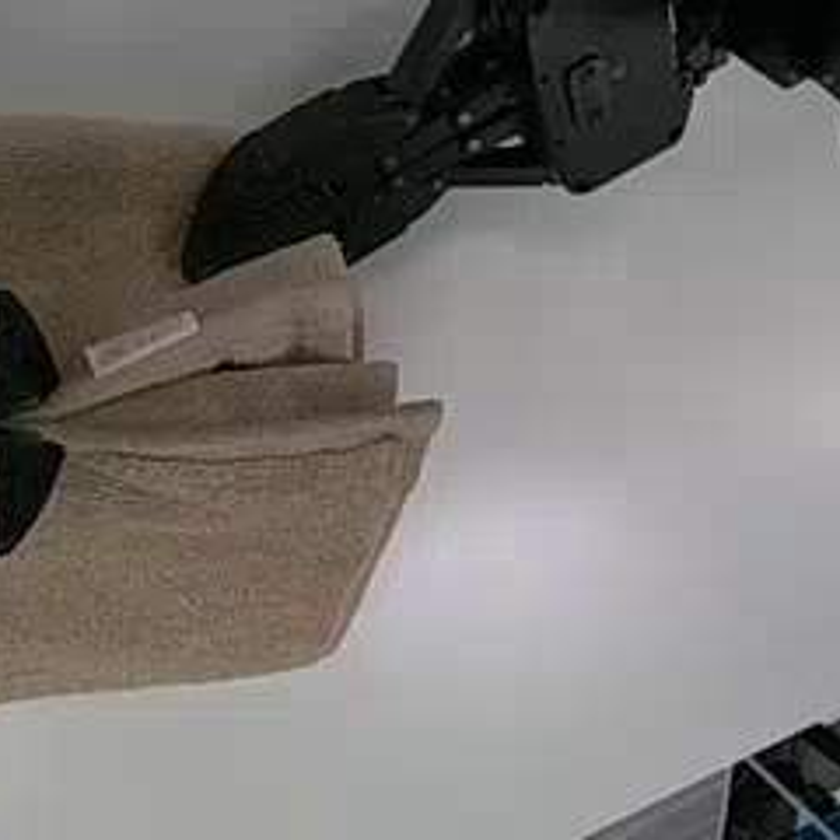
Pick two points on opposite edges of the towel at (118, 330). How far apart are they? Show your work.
Actual size ≈ 21.9 cm
Edge pixels: (110, 120), (133, 686)
Size in the image = sqrt((133 - 110)^2 + (686 - 120)^2) = 566 px
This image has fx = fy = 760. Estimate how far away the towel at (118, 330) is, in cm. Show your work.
Depth = focal length * actual size / size in the image = 760 * 21.9 / 566 = 29.4 cm
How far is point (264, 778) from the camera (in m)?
0.393
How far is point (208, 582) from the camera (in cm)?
30.2
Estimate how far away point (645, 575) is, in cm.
45.7
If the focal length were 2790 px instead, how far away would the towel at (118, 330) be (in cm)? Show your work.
Depth = focal length * actual size / size in the image = 2790 * 21.9 / 566 = 108.0 cm
